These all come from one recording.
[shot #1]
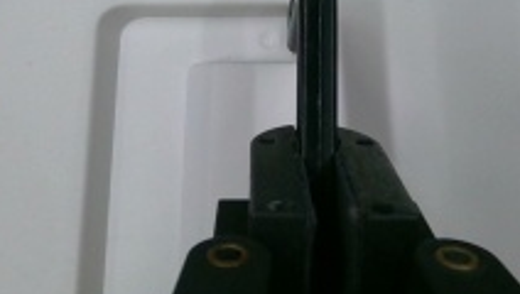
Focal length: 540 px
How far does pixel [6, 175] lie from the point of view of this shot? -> 13.1 cm.
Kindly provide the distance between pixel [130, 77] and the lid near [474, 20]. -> 9.1 cm.
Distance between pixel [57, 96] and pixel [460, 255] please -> 10.6 cm.
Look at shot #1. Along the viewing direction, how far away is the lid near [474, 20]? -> 13.6 cm.
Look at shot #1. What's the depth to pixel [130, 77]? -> 14.3 cm.
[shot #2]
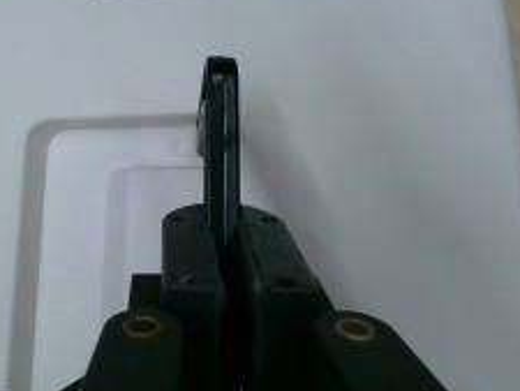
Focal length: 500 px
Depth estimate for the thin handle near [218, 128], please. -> 9.1 cm.
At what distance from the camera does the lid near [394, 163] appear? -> 14.4 cm.
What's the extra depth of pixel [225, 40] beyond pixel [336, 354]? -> 8.8 cm.
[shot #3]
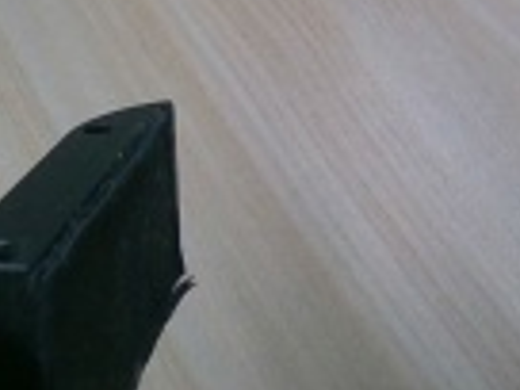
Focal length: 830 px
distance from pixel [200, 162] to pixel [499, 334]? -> 6.3 cm.
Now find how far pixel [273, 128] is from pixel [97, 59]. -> 4.0 cm.
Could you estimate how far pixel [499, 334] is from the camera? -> 14.1 cm.
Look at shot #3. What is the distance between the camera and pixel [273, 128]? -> 16.1 cm.
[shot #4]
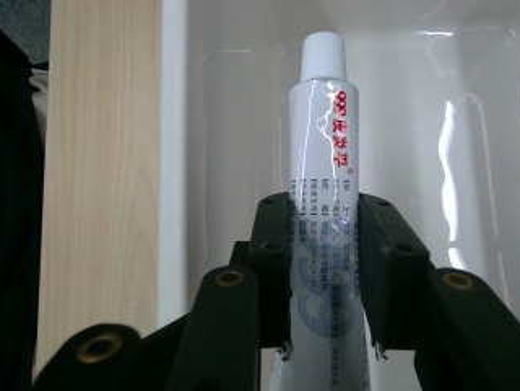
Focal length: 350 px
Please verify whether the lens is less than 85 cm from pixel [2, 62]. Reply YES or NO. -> YES.
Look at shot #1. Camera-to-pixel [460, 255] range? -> 7.1 cm.
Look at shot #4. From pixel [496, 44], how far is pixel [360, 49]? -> 8.5 cm.
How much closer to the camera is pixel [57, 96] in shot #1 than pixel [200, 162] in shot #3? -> 2.3 cm.
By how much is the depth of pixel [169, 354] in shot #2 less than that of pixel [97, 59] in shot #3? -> 11.0 cm.
